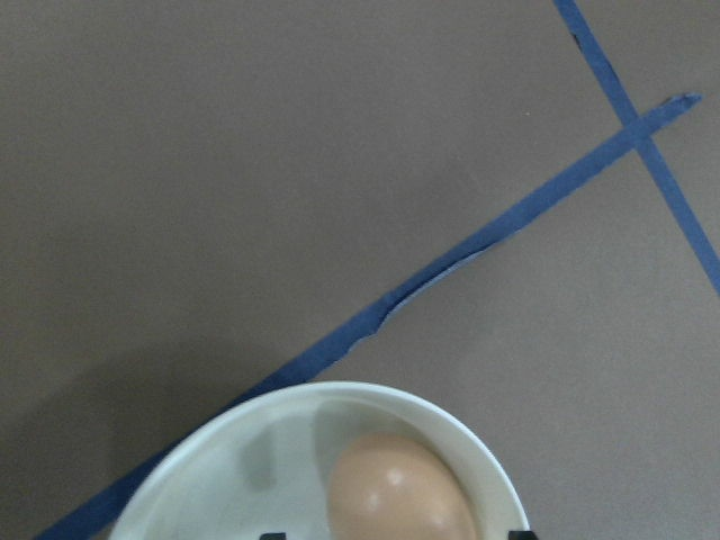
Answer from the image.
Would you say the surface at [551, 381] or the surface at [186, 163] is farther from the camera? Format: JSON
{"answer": "surface at [551, 381]"}
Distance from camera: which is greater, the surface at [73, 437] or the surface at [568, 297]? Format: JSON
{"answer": "surface at [568, 297]"}
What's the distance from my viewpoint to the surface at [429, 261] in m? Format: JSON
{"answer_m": 0.201}
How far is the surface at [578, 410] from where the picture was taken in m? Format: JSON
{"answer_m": 0.213}
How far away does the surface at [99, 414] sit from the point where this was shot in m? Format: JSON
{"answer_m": 0.168}
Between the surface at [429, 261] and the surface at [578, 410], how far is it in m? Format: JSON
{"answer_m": 0.088}
